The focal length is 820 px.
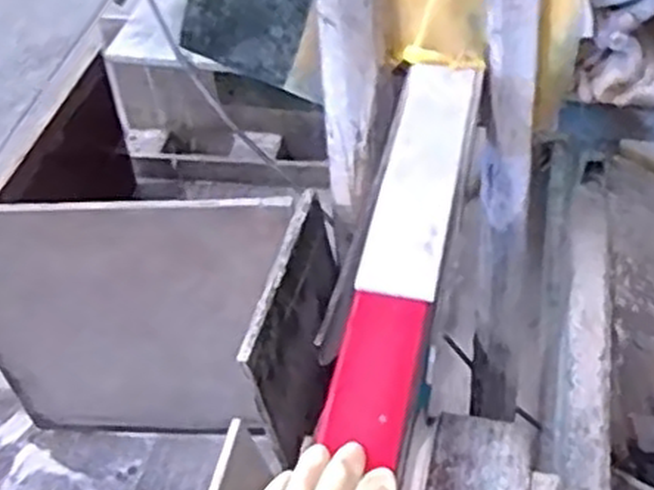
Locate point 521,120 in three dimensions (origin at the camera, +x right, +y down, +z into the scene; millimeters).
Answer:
(236, -151, 1008)

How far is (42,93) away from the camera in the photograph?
2099 millimetres

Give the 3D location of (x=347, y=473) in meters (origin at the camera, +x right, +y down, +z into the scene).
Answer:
(0.016, 0.179, 0.646)

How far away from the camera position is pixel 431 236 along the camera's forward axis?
0.808 metres

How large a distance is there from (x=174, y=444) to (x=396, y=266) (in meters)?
0.822

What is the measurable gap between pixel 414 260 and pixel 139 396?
755mm

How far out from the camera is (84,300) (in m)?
1.214

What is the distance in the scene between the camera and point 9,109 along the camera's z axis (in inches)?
81.69

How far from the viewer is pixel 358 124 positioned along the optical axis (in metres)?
1.035

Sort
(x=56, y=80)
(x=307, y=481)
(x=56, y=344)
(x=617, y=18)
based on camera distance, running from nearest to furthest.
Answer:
(x=307, y=481) → (x=617, y=18) → (x=56, y=344) → (x=56, y=80)

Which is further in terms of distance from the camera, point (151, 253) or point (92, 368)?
point (92, 368)

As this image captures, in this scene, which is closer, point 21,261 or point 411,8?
point 411,8

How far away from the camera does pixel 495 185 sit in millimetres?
1035

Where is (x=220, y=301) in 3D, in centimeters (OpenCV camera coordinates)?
(-16.0, 8.5, 123.6)

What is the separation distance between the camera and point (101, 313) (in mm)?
1241

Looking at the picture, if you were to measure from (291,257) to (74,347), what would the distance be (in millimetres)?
470

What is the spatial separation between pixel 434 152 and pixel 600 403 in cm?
37.5

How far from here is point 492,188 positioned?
1.036m

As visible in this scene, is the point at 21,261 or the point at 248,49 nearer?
the point at 248,49

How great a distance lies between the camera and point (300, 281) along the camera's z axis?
1.050m

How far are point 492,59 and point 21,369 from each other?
2.924ft

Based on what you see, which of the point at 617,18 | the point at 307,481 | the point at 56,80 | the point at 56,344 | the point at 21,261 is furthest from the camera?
the point at 56,80

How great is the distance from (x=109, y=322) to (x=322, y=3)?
59.7 cm
